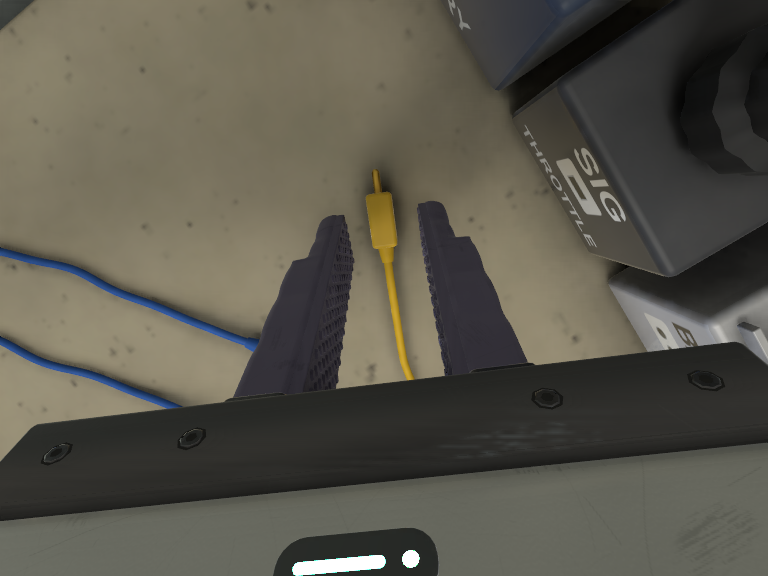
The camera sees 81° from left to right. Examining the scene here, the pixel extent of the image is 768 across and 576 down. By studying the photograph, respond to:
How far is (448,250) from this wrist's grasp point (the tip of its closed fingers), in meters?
0.063

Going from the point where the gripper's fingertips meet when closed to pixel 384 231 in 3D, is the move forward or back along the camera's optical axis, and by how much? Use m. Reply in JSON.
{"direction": "forward", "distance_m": 0.023}

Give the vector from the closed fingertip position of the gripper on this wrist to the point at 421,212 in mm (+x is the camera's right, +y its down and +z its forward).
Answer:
(15, -6, -19)

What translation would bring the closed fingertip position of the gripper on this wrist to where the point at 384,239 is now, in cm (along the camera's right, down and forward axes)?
(0.0, 0.0, 2.4)

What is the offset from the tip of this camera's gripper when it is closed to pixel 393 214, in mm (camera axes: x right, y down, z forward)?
(4, -12, 23)

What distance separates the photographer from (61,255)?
25.4 cm

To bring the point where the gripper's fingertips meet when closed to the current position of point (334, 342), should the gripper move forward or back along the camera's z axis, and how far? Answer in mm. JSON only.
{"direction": "back", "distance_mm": 69}

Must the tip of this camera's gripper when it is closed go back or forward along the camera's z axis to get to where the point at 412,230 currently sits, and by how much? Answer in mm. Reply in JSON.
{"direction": "forward", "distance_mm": 35}

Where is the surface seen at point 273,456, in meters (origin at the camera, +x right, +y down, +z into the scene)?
(-0.017, 0.026, 0.069)

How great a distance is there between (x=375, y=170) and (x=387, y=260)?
0.152ft

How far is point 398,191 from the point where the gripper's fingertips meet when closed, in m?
0.041

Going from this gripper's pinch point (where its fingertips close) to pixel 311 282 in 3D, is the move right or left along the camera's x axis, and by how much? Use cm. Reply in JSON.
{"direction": "left", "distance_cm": 2.3}

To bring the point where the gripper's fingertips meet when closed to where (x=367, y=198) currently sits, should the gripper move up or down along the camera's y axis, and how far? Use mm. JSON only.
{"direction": "up", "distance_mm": 20}

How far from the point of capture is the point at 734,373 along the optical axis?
70 mm

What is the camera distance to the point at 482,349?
101 millimetres

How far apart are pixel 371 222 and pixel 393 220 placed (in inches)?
0.44

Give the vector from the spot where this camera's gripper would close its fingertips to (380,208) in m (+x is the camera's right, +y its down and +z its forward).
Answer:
(-0.002, -0.015, 0.021)

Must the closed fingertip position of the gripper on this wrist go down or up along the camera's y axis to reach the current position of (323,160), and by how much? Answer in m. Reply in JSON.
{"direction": "up", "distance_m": 0.042}

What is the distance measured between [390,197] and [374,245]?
0.026 m

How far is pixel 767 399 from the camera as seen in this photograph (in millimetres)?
65
